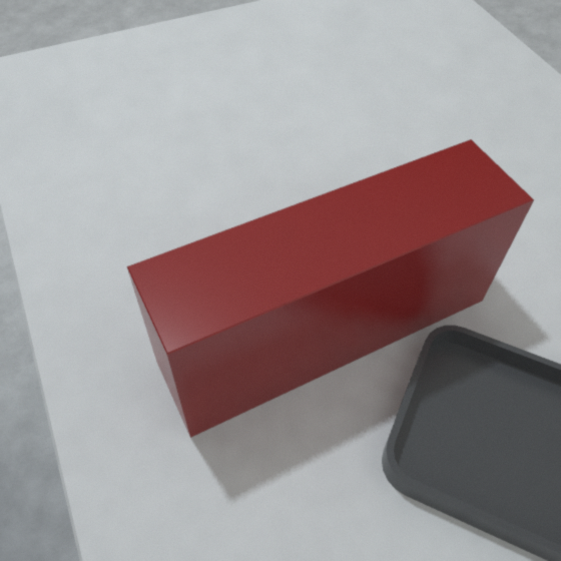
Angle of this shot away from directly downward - 36 deg
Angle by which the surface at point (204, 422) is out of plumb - 0 deg
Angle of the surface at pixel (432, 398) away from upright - 90 deg
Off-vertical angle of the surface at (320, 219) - 90 deg
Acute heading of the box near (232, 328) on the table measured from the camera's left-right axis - 27 deg
